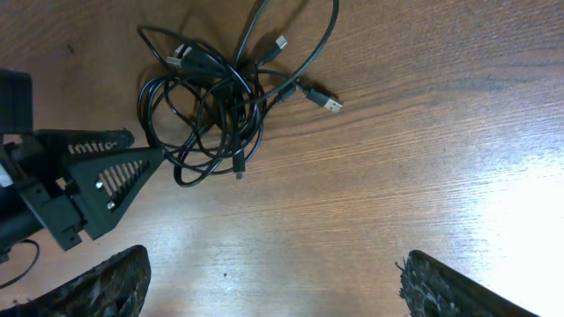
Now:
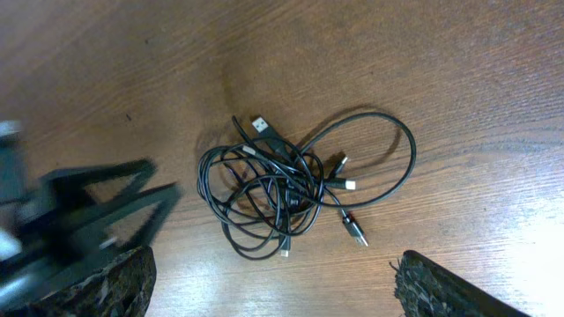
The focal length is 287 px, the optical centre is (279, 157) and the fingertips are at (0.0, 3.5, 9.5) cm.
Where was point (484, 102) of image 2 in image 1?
[454, 34]
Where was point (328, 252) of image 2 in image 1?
[289, 195]
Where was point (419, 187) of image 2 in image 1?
[382, 126]
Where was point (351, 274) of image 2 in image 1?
[312, 217]
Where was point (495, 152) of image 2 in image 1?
[460, 90]
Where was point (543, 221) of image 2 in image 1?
[497, 161]
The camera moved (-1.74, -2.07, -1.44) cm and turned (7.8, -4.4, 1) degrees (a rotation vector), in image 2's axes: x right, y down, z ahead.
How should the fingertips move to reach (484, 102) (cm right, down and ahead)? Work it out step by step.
Match in image 1: (454, 34)
Lens distortion: small
Without the rotation = (454, 34) rotated by (-7.8, 4.4, -1) degrees = (474, 70)
Disparity in y = 70 - 102 = -32 px
Pixels from centre = 70 - 157 = -87 px
Depth = (focal length * move down - pixels from centre * move ahead) / disparity = (287 * (-2.07) - (-87) * (-1.44)) / (-32) = (-594.09 - 125.28) / (-32) = -719.37 / (-32) = 22.5 cm
Right of the camera: about 16.3 cm
Down from the camera: about -4.4 cm
Offset = (right, down, depth) - fingertips = (16.3, -4.4, 22.5) - (0.0, 3.5, 9.5) = (16.3, -7.9, 13.0) cm
If I closed now, would that point be between the fingertips? no
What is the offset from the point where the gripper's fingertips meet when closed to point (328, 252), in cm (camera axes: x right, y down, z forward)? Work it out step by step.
Match in image 1: (289, 195)
Lens distortion: small
Without the rotation = (289, 195) rotated by (-7.8, 4.4, -1) degrees = (313, 236)
Disparity in y = 236 - 252 = -16 px
Pixels from centre = 236 - 157 = 79 px
Depth = (focal length * move down - pixels from centre * move ahead) / disparity = (287 * (-2.07) - 79 * (-1.44)) / (-16) = (-594.09 - (-113.76)) / (-16) = -480.33 / (-16) = 30.0 cm
Right of the camera = (x - centre x) * depth / focal length = (328 - 279) * 30.0 / 287 = 5.1 cm
Down from the camera = (y - centre y) * depth / focal length = (252 - 157) * 30.0 / 287 = 9.9 cm
Offset = (right, down, depth) - fingertips = (5.1, 9.9, 30.0) - (0.0, 3.5, 9.5) = (5.1, 6.4, 20.5) cm
If I closed now, would that point be between the fingertips? no
